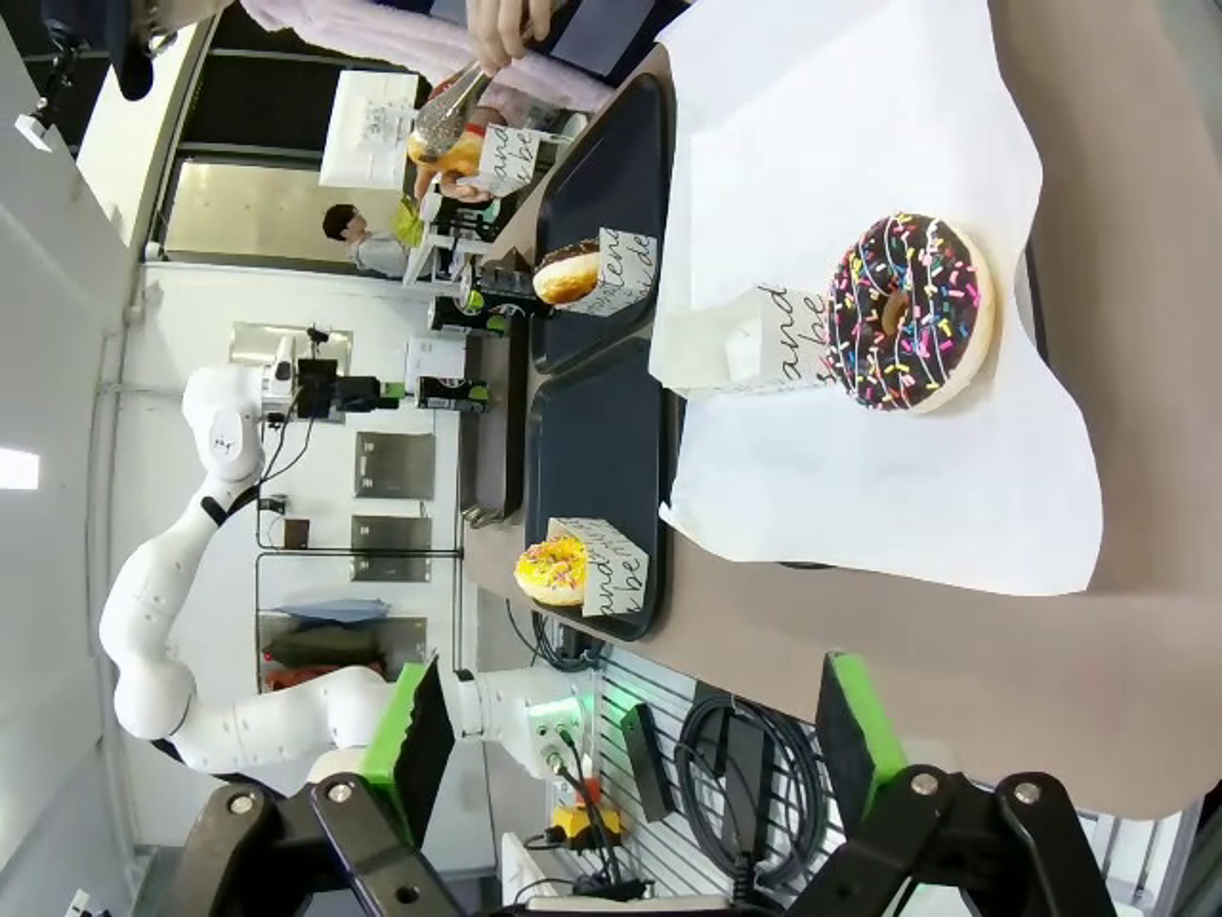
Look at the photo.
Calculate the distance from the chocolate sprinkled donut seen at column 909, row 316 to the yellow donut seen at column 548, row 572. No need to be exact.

I'd say 398mm.

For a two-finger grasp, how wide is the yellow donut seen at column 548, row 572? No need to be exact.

I'd put it at 57mm.

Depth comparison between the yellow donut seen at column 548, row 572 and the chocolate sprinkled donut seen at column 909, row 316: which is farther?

Farther: the yellow donut

